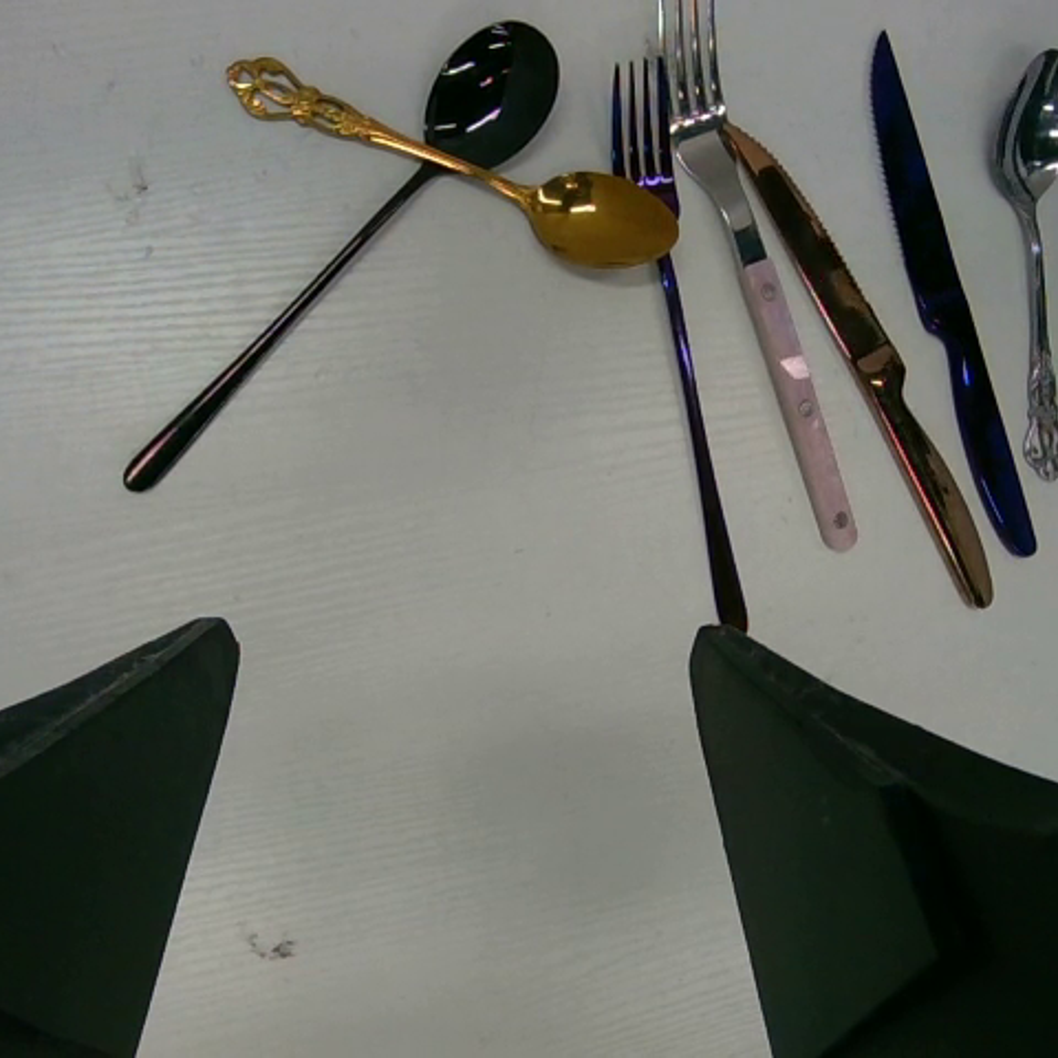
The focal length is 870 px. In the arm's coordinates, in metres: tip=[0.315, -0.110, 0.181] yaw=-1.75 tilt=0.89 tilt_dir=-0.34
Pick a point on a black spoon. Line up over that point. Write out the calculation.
Black spoon: pixel (494, 89)
Spot straight below the gripper: (391, 585)
Error right in the picture ≈ 0.032 m
Error up in the picture ≈ 0.168 m
Picture right, in the arm's axes = (cos(yaw), sin(yaw)) = (cos(-1.75), sin(-1.75)) = (-0.178, -0.984)
Picture up, in the arm's axes = (-sin(yaw), cos(yaw)) = (0.984, -0.178)
Move = error right × picture right + error up × picture up = 0.032 × (-0.178, -0.984) + 0.168 × (0.984, -0.178) = (0.160, -0.061) m
New position = tip + move = (0.315, -0.110) + (0.160, -0.061) = (0.475, -0.171) m
Distance to move = √(0.160² + (-0.061)²) = 0.171 m
Lined up before the move (within 0.02 m)? 0.171 ≥ 0.02, so no
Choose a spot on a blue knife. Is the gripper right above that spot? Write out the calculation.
Blue knife: pixel (940, 298)
Spot straight below the gripper: (391, 585)
Error right in the picture ≈ 0.214 m
Error up in the picture ≈ 0.113 m
Picture right, in the arm's axes = (cos(yaw), sin(yaw)) = (cos(-1.75), sin(-1.75)) = (-0.178, -0.984)
Picture up, in the arm's axes = (-sin(yaw), cos(yaw)) = (0.984, -0.178)
Move = error right × picture right + error up × picture up = 0.214 × (-0.178, -0.984) + 0.113 × (0.984, -0.178) = (0.073, -0.231) m
New position = tip + move = (0.315, -0.110) + (0.073, -0.231) = (0.388, -0.341) m
Distance to move = √(0.073² + (-0.231)²) = 0.242 m
Lined up (within 0.02 m)? 0.242 ≥ 0.02, so no
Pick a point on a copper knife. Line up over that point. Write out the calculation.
Copper knife: pixel (878, 369)
Spot straight below the gripper: (391, 585)
Error right in the picture ≈ 0.188 m
Error up in the picture ≈ 0.084 m
Picture right, in the arm's axes = (cos(yaw), sin(yaw)) = (cos(-1.75), sin(-1.75)) = (-0.178, -0.984)
Picture up, in the arm's axes = (-sin(yaw), cos(yaw)) = (0.984, -0.178)
Move = error right × picture right + error up × picture up = 0.188 × (-0.178, -0.984) + 0.084 × (0.984, -0.178) = (0.049, -0.200) m
New position = tip + move = (0.315, -0.110) + (0.049, -0.200) = (0.364, -0.310) m
Distance to move = √(0.049² + (-0.200)²) = 0.206 m
Lined up before the move (within 0.02 m)? 0.206 ≥ 0.02, so no
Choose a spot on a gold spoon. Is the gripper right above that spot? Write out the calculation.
Gold spoon: pixel (594, 219)
Spot straight below the gripper: (391, 585)
Error right in the picture ≈ 0.068 m
Error up in the picture ≈ 0.128 m
Picture right, in the arm's axes = (cos(yaw), sin(yaw)) = (cos(-1.75), sin(-1.75)) = (-0.178, -0.984)
Picture up, in the arm's axes = (-sin(yaw), cos(yaw)) = (0.984, -0.178)
Move = error right × picture right + error up × picture up = 0.068 × (-0.178, -0.984) + 0.128 × (0.984, -0.178) = (0.114, -0.090) m
New position = tip + move = (0.315, -0.110) + (0.114, -0.090) = (0.429, -0.200) m
Distance to move = √(0.114² + (-0.090)²) = 0.145 m
Lined up (within 0.02 m)? 0.145 ≥ 0.02, so no
